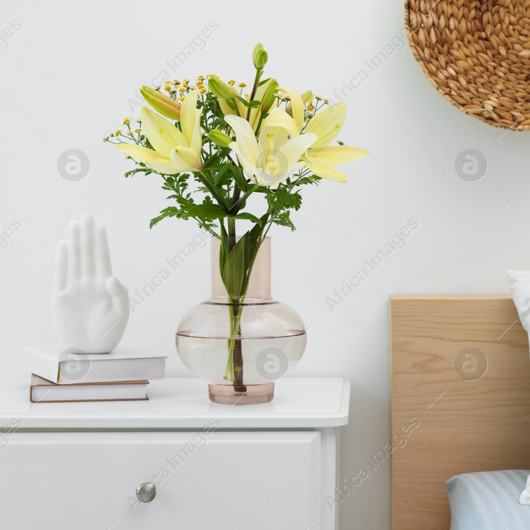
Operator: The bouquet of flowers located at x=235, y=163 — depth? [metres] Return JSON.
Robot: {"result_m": 1.059}
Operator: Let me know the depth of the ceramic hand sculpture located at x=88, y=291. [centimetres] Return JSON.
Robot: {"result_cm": 110.7}
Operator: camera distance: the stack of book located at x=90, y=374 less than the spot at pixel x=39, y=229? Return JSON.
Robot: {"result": true}
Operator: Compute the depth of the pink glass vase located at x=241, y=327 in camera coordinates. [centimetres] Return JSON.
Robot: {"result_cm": 104.3}
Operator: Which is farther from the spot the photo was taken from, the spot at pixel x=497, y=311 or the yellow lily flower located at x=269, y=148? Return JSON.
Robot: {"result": "spot at pixel x=497, y=311"}
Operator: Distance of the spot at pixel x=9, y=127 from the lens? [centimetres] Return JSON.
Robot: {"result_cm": 131.7}
